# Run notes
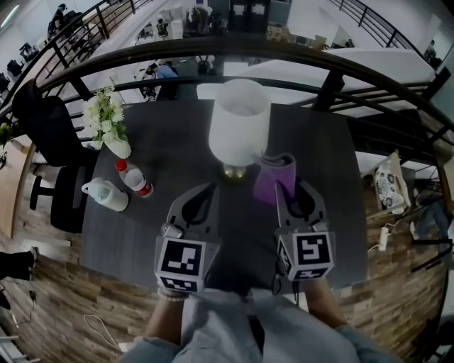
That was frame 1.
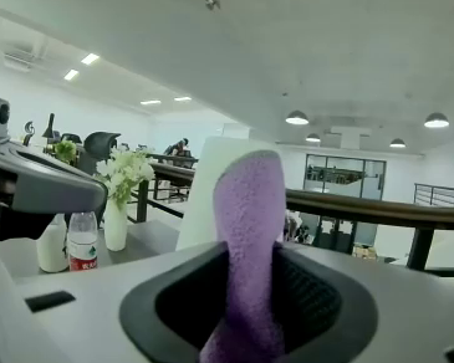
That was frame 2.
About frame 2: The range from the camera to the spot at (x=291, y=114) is 12 ft.
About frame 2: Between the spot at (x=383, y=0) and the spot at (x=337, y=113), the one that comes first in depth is the spot at (x=383, y=0).
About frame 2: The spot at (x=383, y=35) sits 6 ft from the camera.
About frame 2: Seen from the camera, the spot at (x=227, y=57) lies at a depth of 11 ft.
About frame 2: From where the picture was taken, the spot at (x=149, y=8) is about 6 ft away.
